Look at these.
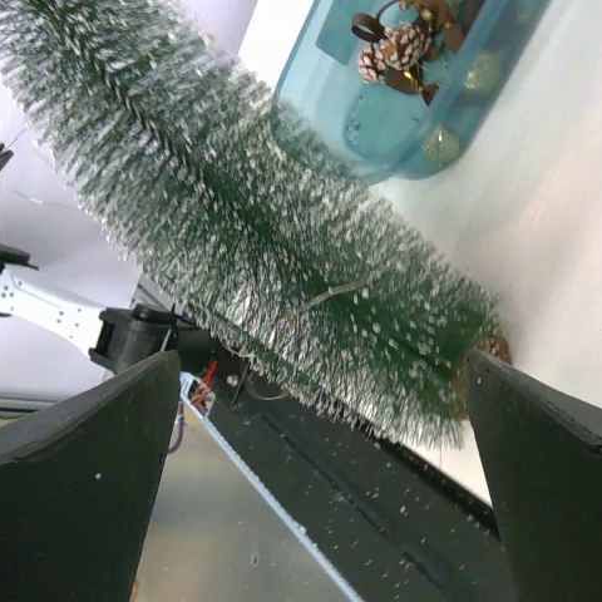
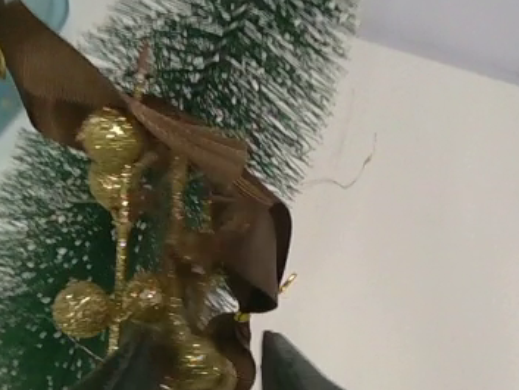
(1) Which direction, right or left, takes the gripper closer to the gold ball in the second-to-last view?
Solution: right
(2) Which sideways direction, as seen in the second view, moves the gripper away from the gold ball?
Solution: right
